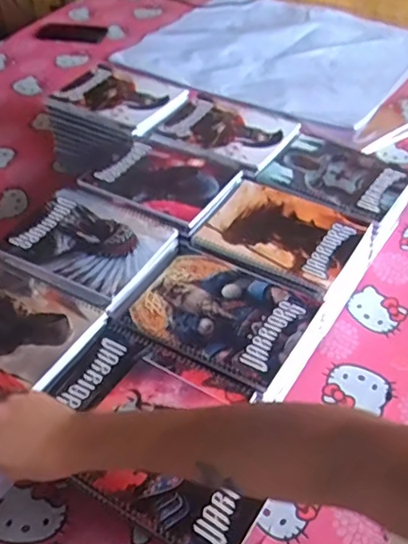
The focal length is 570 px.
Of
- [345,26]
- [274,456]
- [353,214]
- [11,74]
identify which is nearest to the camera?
[274,456]

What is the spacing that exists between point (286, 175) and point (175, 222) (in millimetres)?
206

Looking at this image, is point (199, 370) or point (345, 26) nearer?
point (199, 370)

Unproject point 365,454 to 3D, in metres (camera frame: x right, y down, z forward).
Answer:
(0.110, 0.124, 0.373)

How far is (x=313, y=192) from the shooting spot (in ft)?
2.730

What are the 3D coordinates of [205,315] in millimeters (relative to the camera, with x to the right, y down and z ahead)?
(2, 52, 669)

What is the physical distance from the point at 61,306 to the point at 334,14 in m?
1.312

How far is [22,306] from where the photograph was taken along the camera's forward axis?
0.681 metres

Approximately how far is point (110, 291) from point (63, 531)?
276 mm

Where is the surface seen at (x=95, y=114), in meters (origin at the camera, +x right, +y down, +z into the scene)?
(-0.181, -0.264, 0.982)

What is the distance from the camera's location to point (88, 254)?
741mm

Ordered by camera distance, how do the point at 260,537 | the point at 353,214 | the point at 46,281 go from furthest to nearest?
the point at 353,214 > the point at 46,281 > the point at 260,537

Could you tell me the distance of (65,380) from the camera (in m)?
0.614

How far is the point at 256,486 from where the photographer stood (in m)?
0.422

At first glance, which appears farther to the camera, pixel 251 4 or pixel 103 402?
pixel 251 4

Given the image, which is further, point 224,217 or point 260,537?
point 224,217

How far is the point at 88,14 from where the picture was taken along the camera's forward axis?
5.351 feet

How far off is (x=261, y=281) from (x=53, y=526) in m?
0.370

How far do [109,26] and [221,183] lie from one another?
0.910 m

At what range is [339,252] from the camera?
74.4cm

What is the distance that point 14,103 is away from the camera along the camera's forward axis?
1284mm

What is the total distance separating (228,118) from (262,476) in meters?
0.690

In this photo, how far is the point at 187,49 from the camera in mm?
1403
